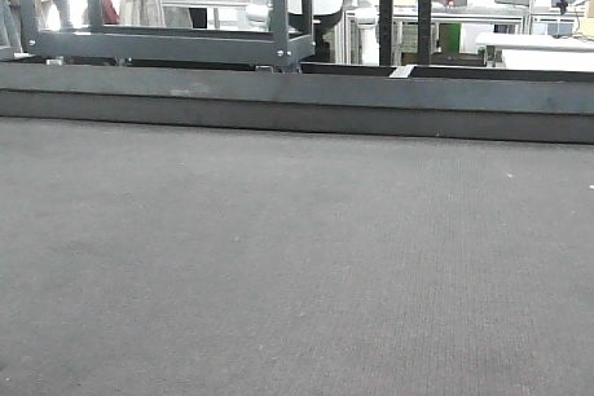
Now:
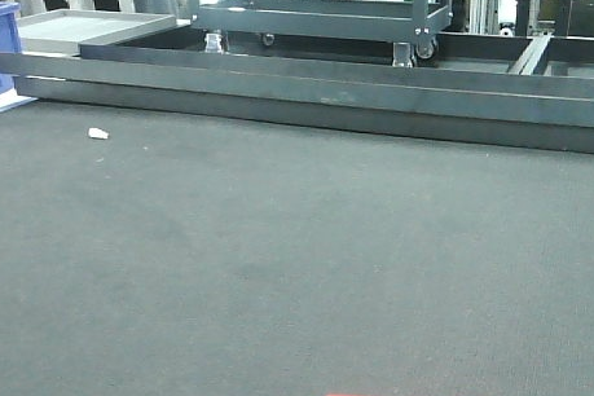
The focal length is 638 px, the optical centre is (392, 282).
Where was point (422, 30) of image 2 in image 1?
[285, 52]
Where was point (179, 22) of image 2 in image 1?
[16, 55]
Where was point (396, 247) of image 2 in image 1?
[260, 218]
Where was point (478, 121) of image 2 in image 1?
[346, 108]
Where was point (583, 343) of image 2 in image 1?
[478, 287]
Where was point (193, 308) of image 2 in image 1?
out of view
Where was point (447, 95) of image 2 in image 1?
[311, 81]
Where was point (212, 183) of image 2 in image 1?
[36, 172]
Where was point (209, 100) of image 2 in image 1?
[38, 99]
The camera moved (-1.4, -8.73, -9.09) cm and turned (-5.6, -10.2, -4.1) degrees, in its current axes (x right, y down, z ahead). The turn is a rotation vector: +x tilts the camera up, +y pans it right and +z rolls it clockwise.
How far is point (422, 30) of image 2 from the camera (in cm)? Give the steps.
Same point in image 1: (285, 52)
Lens distortion: small
Corrected for the turn = (285, 52) rotated by (5.6, 10.2, 4.1) degrees = (417, -21)
Parallax in y = -21 - 30 = -51 px
Pixels from centre = -21 - 282 = -303 px
Depth = (focal length * move down - pixels from centre * move ahead) / parallax = (638 * (-8.73) - (-303) * (-9.09)) / (-51) = (-5569.74 - 2754.27) / (-51) = -8324.01 / (-51) = 163.2 cm
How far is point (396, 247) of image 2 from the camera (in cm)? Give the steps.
Same point in image 1: (260, 218)
Lens distortion: small
Corrected for the turn = (260, 218) rotated by (5.6, 10.2, 4.1) degrees = (381, 151)
Parallax in y = 151 - 247 = -96 px
Pixels from centre = 151 - 282 = -131 px
Depth = (focal length * move down - pixels from centre * move ahead) / parallax = (638 * (-8.73) - (-131) * (-9.09)) / (-96) = (-5569.74 - 1190.79) / (-96) = -6760.53 / (-96) = 70.4 cm
